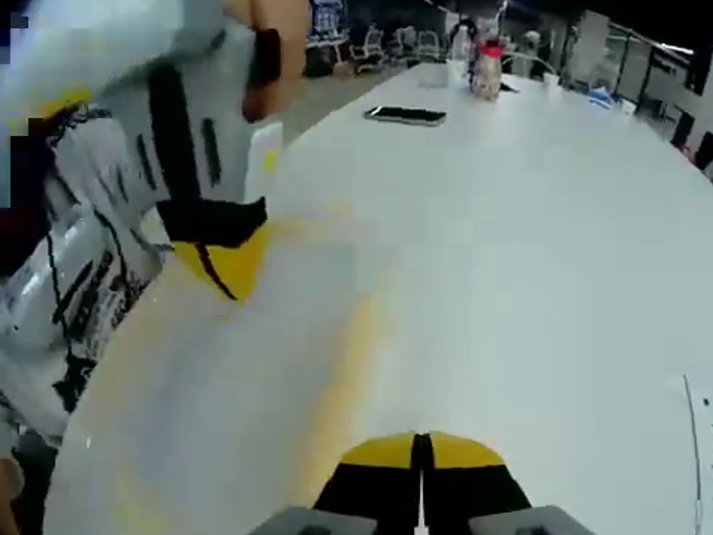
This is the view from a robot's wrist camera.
Estimate depth: the spot at pixel (482, 441). Answer in cm.
16.7 centimetres
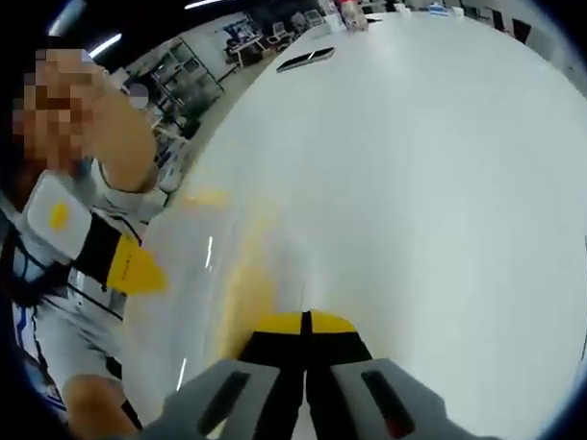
Estimate depth: the spot at pixel (310, 292). Answer in cm.
14.6 centimetres
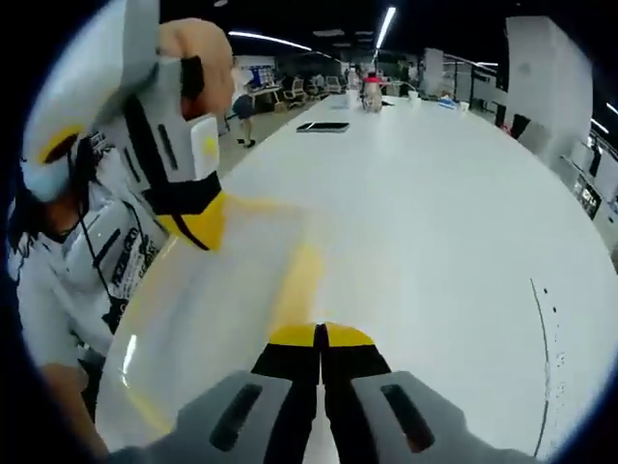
Estimate depth: the spot at pixel (242, 265). Answer in cm.
23.2 centimetres
